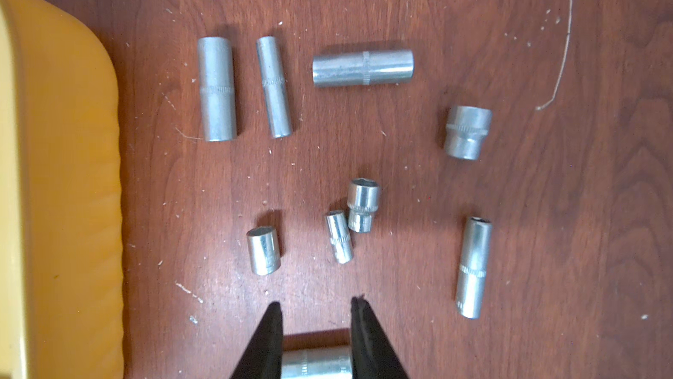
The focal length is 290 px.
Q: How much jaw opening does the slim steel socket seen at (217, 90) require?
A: 0.6 inches
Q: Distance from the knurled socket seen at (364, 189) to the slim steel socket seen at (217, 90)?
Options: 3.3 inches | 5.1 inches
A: 3.3 inches
